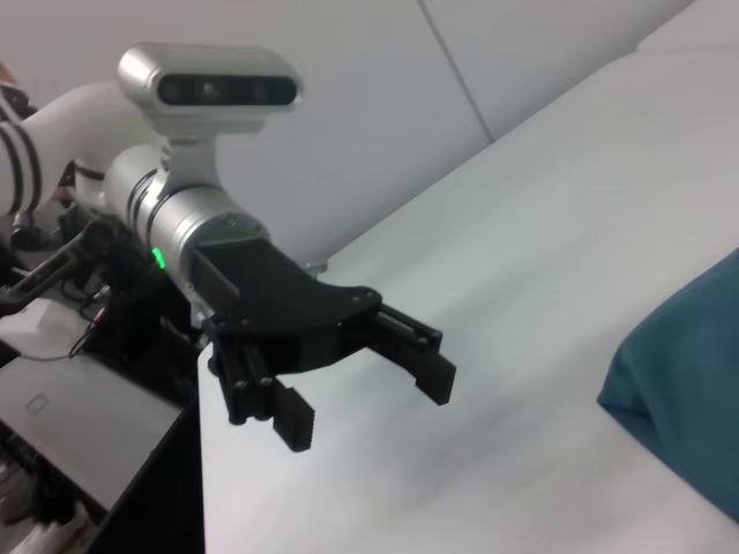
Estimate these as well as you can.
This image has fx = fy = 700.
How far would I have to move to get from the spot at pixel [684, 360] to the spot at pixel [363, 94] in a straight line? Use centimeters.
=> ~56.6 centimetres
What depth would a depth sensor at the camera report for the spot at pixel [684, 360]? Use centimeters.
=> ~28.6 centimetres
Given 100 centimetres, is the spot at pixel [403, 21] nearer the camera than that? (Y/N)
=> Y
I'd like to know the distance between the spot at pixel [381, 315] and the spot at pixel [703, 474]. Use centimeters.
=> ~15.1 centimetres
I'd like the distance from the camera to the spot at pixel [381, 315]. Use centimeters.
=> ~33.6 centimetres
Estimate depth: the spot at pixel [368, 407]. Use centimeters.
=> ~47.3 centimetres
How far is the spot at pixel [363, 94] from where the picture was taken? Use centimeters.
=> ~78.0 centimetres
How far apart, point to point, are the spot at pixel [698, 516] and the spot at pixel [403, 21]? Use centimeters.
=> ~62.6 centimetres
